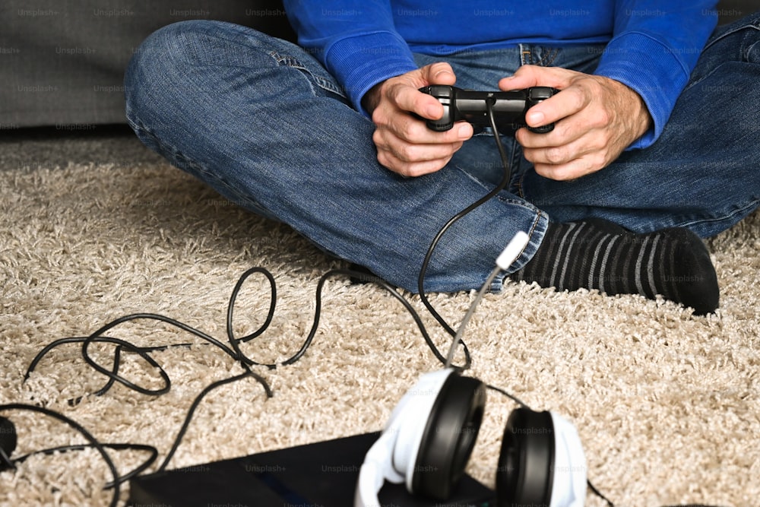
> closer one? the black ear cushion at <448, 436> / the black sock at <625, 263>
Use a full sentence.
Looking at the black ear cushion at <448, 436> and the black sock at <625, 263>, the camera sits closer to the black ear cushion.
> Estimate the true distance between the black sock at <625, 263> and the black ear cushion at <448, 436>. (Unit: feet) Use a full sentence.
The black ear cushion at <448, 436> lies at a distance from the black sock at <625, 263> of about 1.7 feet.
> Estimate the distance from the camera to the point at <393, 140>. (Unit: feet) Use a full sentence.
The estimated depth of the point at <393, 140> from the camera is 4.3 feet.
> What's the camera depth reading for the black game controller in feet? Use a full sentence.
The camera depth at the black game controller is 4.0 feet.
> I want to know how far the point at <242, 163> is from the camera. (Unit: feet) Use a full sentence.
Measured from the camera, the point at <242, 163> is 4.5 feet away.
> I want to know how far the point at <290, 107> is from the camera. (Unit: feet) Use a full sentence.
In this image, the depth of the point at <290, 107> is roughly 4.5 feet.
